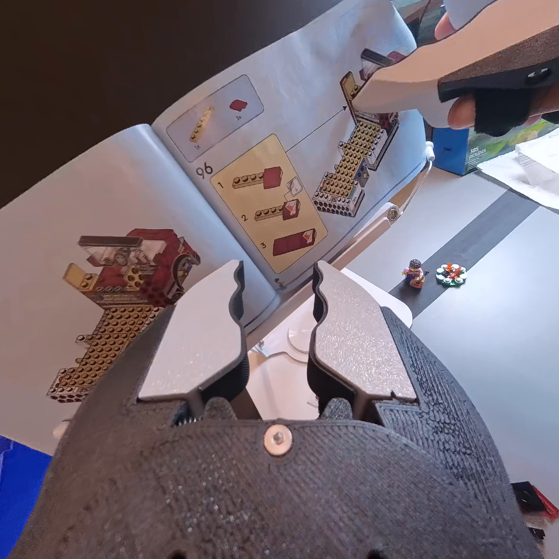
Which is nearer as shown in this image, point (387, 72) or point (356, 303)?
point (356, 303)

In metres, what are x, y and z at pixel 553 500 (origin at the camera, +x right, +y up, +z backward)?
(0.200, -0.161, -0.171)

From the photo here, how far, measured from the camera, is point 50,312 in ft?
0.388

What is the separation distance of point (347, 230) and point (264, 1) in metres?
0.140

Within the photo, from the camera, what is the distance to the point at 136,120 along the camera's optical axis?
0.391ft

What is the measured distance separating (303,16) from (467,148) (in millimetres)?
377

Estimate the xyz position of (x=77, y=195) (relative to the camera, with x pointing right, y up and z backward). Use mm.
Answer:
(-96, 40, -112)

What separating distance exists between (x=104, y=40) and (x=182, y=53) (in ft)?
0.112

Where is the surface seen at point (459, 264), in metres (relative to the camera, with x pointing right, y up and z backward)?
(0.239, 0.019, -0.311)

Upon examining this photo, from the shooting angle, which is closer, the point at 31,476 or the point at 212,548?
the point at 212,548

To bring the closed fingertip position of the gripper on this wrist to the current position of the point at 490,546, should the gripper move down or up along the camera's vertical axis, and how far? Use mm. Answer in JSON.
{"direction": "down", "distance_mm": 52}

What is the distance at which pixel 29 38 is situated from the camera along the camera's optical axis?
98mm

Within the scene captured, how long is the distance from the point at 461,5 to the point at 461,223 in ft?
0.893

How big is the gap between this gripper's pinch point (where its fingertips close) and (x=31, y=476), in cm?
40.1

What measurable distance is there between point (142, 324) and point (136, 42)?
0.143m

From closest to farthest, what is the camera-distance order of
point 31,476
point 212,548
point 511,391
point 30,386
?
1. point 212,548
2. point 30,386
3. point 511,391
4. point 31,476

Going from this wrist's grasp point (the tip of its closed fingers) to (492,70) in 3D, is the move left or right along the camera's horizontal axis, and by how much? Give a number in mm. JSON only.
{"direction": "right", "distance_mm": 95}

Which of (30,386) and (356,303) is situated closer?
(356,303)

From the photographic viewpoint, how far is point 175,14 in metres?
0.116

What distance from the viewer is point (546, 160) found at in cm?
31.8

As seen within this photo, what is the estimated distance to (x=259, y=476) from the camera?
0.146ft

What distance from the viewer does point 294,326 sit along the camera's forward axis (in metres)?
0.337

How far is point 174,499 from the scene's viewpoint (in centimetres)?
4.2

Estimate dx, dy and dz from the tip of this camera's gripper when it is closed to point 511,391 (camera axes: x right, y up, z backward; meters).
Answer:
(0.214, -0.112, -0.072)

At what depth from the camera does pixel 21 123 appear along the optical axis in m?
0.103

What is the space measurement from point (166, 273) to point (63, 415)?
103mm

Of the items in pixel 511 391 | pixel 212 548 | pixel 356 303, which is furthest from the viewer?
pixel 511 391
